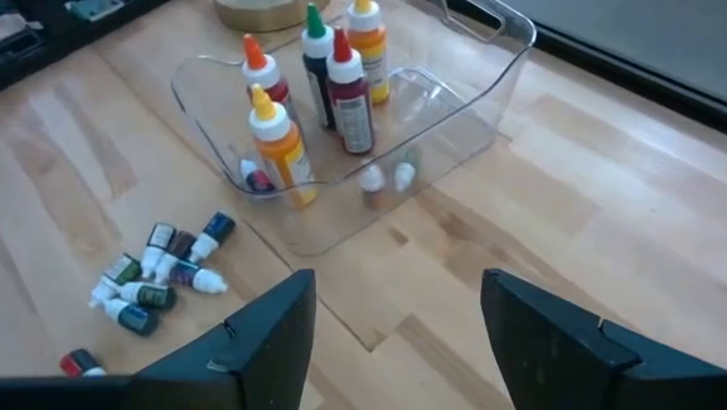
Input: Seen from the camera, would moving leftward make the gripper's sideways miss of the orange bottle near (276, 133) worse?
Output: no
Input: With y growing downward, would a filter keeping objects whose y is greater than the y of the orange cap near (257, 61) keep the orange bottle near (276, 133)?
Output: yes
